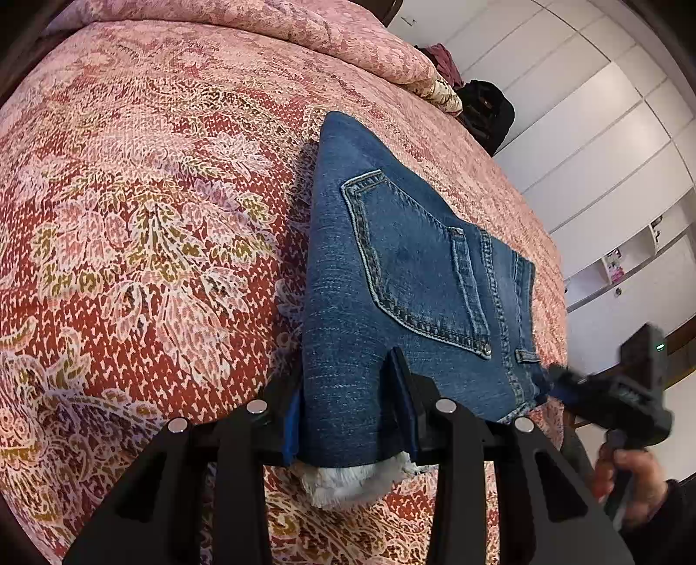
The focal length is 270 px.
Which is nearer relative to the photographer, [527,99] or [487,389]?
[487,389]

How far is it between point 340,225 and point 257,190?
62mm

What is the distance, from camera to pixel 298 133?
217 millimetres

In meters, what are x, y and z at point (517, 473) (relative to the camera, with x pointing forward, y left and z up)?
(0.050, -0.047, -0.050)

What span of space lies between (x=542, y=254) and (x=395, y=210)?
81.4cm

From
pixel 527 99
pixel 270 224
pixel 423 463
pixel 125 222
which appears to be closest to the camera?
pixel 423 463

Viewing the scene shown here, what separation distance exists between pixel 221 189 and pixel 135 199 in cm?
5.4

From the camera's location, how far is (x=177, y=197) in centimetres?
12.3

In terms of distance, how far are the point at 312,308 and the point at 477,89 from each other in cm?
243.2

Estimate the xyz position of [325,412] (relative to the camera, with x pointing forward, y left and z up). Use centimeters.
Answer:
(9.1, 0.8, -4.4)

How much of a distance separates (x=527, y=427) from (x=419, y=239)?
6.34 inches

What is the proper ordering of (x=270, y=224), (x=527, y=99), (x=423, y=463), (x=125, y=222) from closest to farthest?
(x=423, y=463), (x=125, y=222), (x=270, y=224), (x=527, y=99)

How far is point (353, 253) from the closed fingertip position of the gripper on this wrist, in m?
0.057

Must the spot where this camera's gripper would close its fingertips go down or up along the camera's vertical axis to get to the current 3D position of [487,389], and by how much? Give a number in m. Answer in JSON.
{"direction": "down", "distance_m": 0.039}

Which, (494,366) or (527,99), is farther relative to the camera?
(527,99)

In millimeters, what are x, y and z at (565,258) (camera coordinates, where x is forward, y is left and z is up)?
(1731, -1883, 285)

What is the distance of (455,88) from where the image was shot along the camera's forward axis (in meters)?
1.700

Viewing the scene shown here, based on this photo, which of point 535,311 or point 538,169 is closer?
point 535,311

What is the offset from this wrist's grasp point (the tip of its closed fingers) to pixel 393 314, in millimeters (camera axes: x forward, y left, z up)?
(16, -26, 23)

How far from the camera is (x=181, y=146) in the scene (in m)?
0.138

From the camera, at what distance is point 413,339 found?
0.150 metres

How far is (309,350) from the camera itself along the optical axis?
4.13 inches

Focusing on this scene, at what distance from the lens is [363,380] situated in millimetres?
104

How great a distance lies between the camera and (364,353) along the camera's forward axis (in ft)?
0.368

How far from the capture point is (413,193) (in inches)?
8.78

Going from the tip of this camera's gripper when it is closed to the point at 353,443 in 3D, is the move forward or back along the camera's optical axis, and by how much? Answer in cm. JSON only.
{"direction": "back", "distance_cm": 4.2}

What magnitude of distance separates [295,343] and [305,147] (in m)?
0.175
